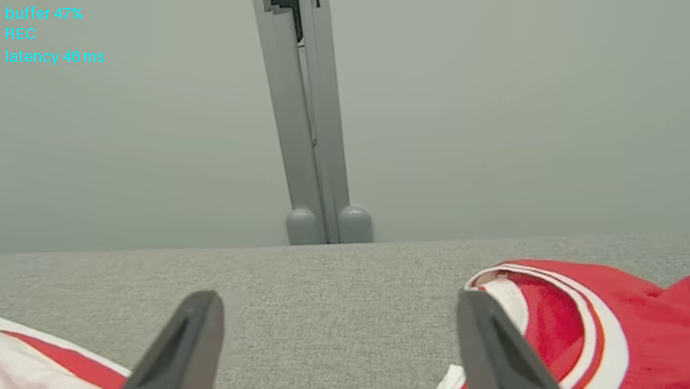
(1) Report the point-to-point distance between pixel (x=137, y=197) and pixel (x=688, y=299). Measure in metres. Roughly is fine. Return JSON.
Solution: {"estimate_m": 0.60}
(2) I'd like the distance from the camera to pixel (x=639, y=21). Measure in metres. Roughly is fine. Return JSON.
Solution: {"estimate_m": 0.56}
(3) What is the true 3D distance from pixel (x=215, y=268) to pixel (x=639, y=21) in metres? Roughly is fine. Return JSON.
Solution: {"estimate_m": 0.44}
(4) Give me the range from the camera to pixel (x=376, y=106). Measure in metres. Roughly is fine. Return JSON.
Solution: {"estimate_m": 0.63}
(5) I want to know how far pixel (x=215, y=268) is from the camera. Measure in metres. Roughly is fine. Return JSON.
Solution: {"estimate_m": 0.38}
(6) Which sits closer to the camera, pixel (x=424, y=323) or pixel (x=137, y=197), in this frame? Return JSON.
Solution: {"estimate": "pixel (x=424, y=323)"}
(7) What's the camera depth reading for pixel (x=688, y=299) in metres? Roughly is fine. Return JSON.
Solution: {"estimate_m": 0.27}
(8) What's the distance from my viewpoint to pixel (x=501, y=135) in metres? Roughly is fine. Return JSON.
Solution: {"estimate_m": 0.63}
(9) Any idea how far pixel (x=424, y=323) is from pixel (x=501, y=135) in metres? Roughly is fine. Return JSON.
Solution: {"estimate_m": 0.36}
